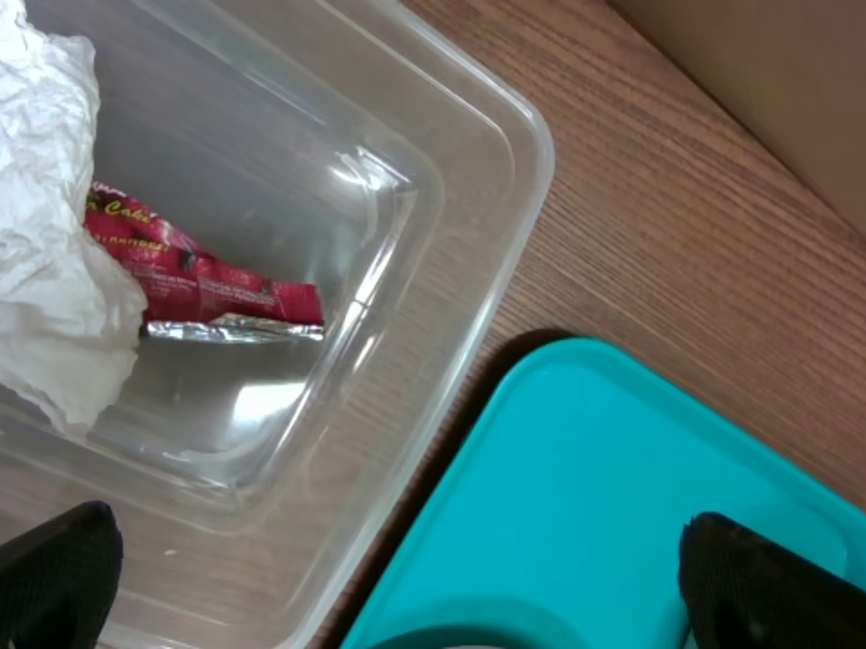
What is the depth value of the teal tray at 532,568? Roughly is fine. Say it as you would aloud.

three hundred ten millimetres

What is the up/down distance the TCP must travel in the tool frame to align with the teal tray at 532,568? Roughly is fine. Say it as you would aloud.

one hundred seventy-nine millimetres down

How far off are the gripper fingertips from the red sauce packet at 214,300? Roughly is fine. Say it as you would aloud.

one hundred forty-seven millimetres

